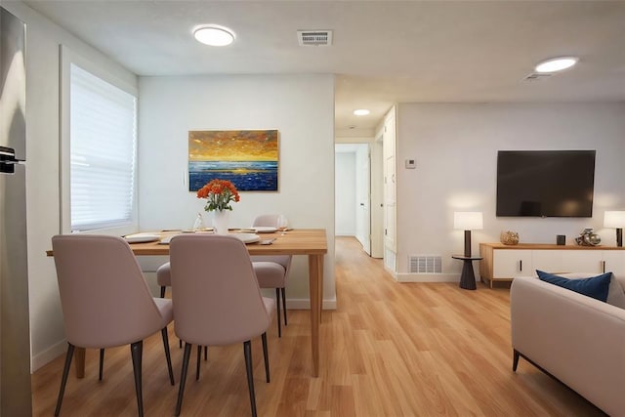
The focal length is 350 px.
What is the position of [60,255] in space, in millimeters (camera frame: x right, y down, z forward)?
(-1142, 212, 1576)

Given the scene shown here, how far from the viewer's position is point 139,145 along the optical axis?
3.51 meters

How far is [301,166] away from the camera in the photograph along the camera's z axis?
3467 mm

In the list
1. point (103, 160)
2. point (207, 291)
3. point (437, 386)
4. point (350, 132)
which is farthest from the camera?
point (350, 132)

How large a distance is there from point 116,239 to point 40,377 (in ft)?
4.24

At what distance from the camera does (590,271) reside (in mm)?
4102

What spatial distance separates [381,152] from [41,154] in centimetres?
497

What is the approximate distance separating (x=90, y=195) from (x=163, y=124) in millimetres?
1044

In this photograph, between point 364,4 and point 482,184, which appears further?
point 482,184

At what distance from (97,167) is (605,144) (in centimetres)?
582

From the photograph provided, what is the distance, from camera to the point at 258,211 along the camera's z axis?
3.49m

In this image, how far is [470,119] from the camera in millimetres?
4520

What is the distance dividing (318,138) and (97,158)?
1957 millimetres

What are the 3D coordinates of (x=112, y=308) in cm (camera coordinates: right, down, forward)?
(-92, 46, 160)

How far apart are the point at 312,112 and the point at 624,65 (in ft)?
9.60

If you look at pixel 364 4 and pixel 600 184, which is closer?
pixel 364 4

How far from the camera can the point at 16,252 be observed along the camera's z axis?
1.19 m

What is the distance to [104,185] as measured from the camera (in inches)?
119

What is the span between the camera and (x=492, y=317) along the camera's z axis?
3.14 m

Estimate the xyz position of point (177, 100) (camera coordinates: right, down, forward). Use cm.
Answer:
(-136, -109, 350)

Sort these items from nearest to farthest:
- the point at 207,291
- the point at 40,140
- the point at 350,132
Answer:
the point at 207,291 → the point at 40,140 → the point at 350,132

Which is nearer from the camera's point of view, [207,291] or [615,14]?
[207,291]

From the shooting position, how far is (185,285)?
5.26 ft
